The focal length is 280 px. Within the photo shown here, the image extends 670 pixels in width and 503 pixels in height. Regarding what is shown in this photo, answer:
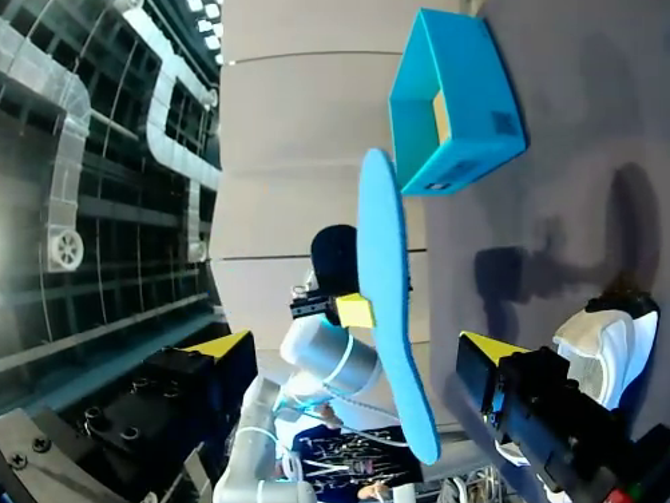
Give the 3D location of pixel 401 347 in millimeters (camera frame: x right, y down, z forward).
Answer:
(42, 62, 171)

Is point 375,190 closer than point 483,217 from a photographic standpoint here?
Yes

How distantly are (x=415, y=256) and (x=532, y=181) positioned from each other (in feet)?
4.47

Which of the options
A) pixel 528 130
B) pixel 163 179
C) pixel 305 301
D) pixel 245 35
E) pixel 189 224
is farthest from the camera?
pixel 189 224

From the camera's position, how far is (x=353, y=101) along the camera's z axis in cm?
170.6

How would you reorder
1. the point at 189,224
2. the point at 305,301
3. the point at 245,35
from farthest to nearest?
the point at 189,224
the point at 245,35
the point at 305,301

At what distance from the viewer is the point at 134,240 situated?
13.319ft

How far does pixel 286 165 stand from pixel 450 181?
1.48 m

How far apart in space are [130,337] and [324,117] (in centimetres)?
481.7

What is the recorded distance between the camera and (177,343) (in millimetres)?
4639

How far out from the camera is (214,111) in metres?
5.42

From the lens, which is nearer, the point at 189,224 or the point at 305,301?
the point at 305,301

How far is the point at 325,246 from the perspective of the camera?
32.6 cm

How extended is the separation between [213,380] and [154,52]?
18.480 ft

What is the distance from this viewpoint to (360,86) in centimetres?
167.2

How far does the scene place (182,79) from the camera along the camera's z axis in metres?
4.19

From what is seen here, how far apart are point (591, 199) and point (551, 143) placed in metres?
0.11

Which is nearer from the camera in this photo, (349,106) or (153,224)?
(349,106)

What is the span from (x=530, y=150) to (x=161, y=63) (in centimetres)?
564.8

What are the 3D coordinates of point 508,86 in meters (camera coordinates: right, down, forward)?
(0.292, -0.279, 0.350)

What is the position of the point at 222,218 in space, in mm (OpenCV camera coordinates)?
(-743, -206, 1746)

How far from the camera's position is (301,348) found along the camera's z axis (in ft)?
1.43

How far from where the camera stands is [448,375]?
0.74 meters
